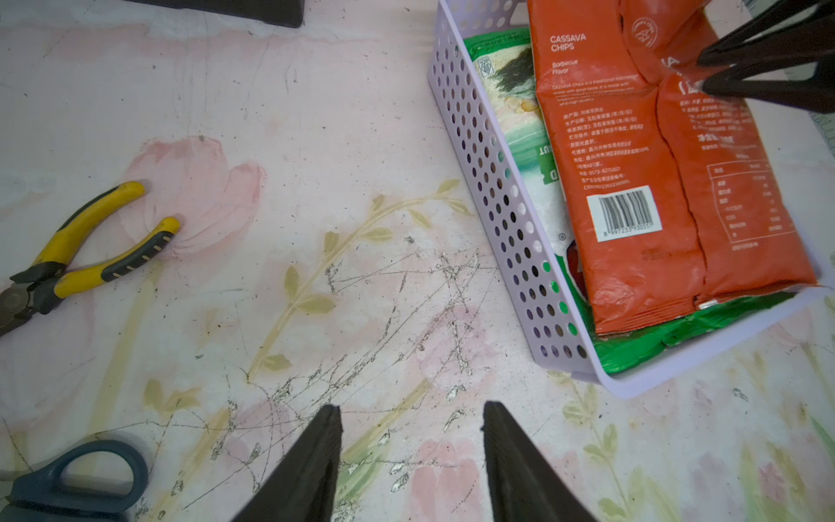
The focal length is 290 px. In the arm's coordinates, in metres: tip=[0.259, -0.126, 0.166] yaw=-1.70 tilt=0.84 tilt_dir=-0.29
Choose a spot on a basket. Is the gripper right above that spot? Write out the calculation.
Basket: at (546, 309)
Going straight down, the gripper lands at: (380, 392)
Gap right in the picture ≈ 0.119 m
Gap up in the picture ≈ 0.055 m
Picture right, in the arm's axes = (cos(yaw), sin(yaw)) = (cos(-1.70), sin(-1.70)) = (-0.129, -0.992)
Picture up, in the arm's axes = (-sin(yaw), cos(yaw)) = (0.992, -0.129)
Move = gap right × picture right + gap up × picture up = 0.119 × (-0.129, -0.992) + 0.055 × (0.992, -0.129) = (0.039, -0.125) m
Target = tip + move = (0.259, -0.126) + (0.039, -0.125) = (0.298, -0.251) m
Length of the move = √(0.039² + (-0.125)²) = 0.131 m
Lined up (within 0.02 m)? 0.131 ≥ 0.02, so no
